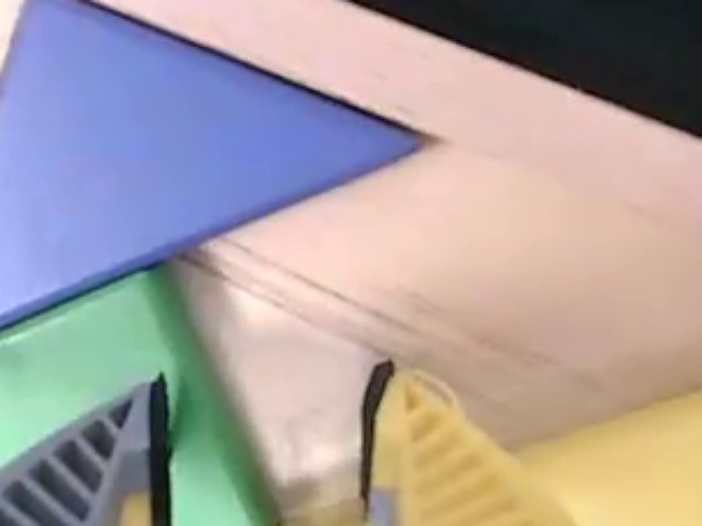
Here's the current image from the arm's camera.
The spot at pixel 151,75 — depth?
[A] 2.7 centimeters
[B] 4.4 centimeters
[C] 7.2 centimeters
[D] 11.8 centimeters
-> D
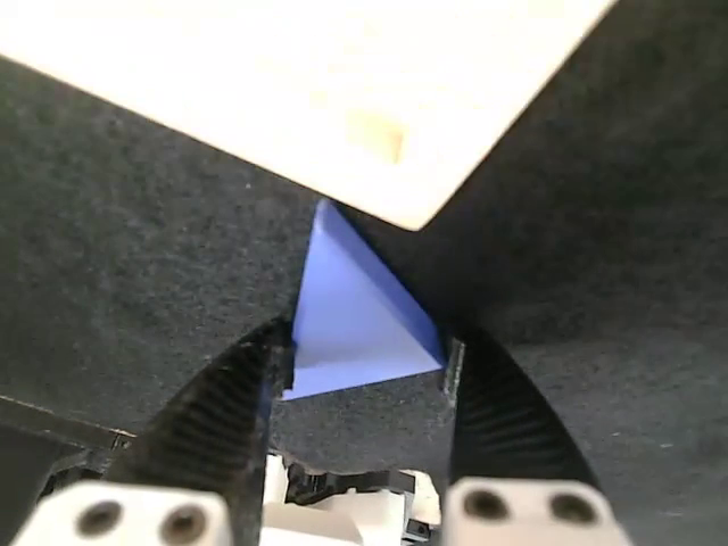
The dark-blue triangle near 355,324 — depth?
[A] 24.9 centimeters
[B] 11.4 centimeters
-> B
